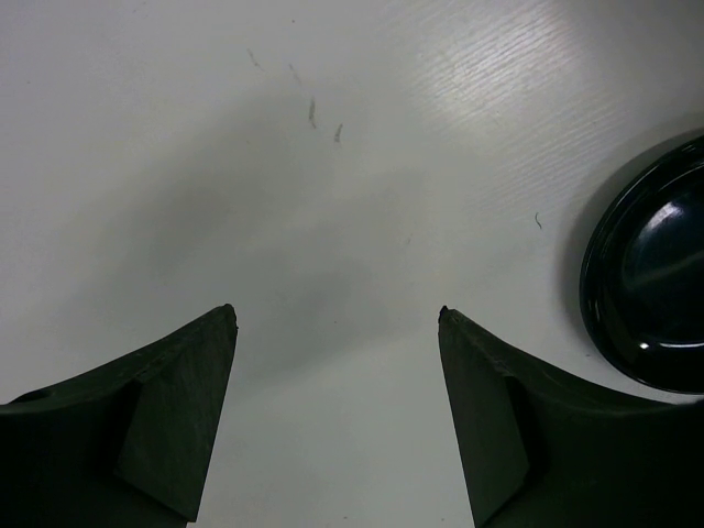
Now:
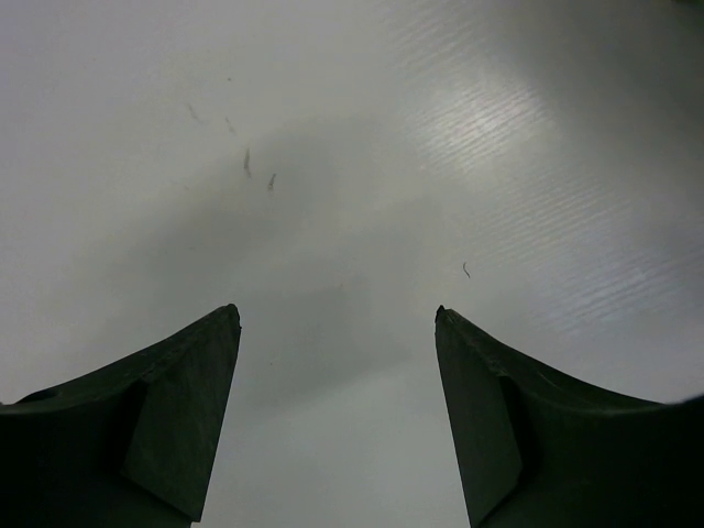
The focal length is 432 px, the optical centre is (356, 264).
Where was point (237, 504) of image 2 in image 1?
[299, 459]
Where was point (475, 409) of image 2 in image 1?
on the gripper
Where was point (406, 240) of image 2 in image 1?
[479, 191]
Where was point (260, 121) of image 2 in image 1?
[326, 66]
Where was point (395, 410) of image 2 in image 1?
hidden
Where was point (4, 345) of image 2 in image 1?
[60, 312]
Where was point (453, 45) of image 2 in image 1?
out of view
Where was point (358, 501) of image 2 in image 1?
[419, 452]
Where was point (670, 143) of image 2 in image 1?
out of view
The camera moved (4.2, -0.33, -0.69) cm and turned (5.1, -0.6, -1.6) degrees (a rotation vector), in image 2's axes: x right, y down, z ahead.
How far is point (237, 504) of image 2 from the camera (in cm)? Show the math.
Same point in image 1: (299, 459)
Lens distortion: small
Without the rotation = (299, 459) rotated by (-5.1, 0.6, 1.6) degrees = (295, 505)
Shift in x = 295 - 237 = 58 px
Pixels from centre = 295 - 356 = -61 px
Depth = (focal length × move right - pixels from centre × move ahead) / shift = (432 × 4.2 - (-61) × (-0.69)) / 58 = (1814.4 - 42.09) / 58 = 1772.31 / 58 = 30.6 cm
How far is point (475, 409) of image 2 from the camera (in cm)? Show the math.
Same point in image 1: it moves with the camera, so can't triangulate
Depth by eye ≈ 10.4 cm
